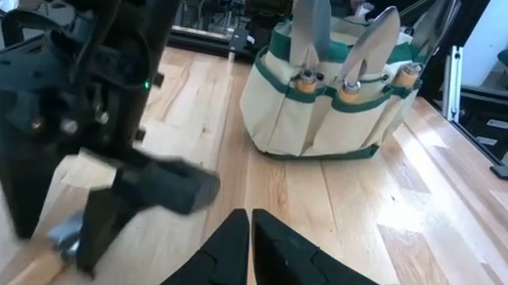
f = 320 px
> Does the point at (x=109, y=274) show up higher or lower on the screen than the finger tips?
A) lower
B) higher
A)
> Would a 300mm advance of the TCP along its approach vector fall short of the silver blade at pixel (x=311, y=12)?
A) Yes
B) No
B)
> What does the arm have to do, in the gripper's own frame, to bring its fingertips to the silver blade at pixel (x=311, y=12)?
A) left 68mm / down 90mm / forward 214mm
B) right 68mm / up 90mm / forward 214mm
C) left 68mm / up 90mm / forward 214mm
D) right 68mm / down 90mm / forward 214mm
B)
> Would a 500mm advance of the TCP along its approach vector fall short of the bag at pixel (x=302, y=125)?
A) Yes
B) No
B)
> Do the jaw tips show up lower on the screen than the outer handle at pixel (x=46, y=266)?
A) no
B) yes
A)
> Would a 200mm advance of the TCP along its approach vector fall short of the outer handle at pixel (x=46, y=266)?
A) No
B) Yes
A)
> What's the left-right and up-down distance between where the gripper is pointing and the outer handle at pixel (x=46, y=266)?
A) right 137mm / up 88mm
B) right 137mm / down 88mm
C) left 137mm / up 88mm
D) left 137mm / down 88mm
D)
